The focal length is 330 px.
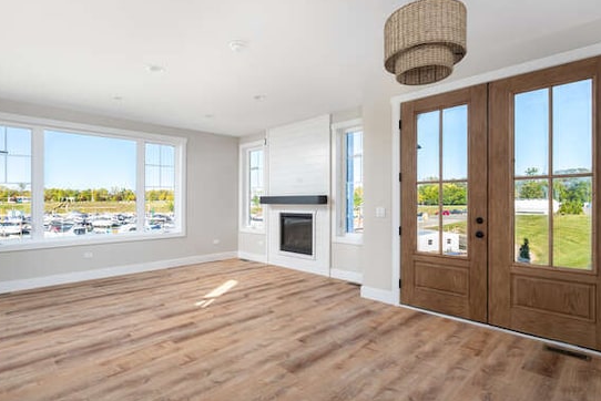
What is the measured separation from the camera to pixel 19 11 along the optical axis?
2.49 meters

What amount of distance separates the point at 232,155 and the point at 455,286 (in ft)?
17.3

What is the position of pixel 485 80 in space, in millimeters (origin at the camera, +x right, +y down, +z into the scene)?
(1839, -1195, 3448)

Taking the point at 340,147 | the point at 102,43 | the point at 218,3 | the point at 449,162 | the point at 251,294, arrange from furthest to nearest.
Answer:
1. the point at 340,147
2. the point at 251,294
3. the point at 449,162
4. the point at 102,43
5. the point at 218,3

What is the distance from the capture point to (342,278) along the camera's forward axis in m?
5.36

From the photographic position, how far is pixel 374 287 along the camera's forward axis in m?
4.24

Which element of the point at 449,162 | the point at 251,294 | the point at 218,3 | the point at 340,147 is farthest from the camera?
the point at 340,147

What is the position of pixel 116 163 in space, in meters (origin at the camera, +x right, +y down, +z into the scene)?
(-3.23, -0.65, 5.68)

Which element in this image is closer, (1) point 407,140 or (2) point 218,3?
(2) point 218,3

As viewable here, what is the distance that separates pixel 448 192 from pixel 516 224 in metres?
0.69

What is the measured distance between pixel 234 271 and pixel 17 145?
3.81 metres

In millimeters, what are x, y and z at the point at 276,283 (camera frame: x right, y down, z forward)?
(-378, 1292, 5061)

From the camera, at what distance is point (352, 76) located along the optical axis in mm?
4006

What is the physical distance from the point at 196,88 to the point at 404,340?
3762 millimetres

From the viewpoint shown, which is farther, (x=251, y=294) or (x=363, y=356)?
(x=251, y=294)

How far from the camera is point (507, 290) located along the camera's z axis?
3257 millimetres

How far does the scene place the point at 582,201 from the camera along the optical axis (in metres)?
2.92

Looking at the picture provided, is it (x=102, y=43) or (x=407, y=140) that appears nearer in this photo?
(x=102, y=43)

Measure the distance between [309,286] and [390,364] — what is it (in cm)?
242

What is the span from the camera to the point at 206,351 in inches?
106

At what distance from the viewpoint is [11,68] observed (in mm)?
3493

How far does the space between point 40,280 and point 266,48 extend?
4680 mm

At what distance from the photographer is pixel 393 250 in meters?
4.08
